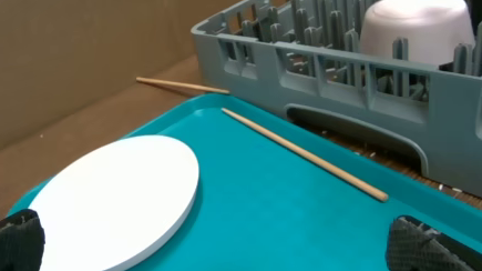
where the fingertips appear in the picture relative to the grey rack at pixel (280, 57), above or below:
below
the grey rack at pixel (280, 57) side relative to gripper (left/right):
right
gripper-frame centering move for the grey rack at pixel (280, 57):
right 7 centimetres and down 6 centimetres
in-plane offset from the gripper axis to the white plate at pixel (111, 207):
left 11 centimetres and down 18 centimetres
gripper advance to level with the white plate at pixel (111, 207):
21 centimetres
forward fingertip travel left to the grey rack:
30 centimetres
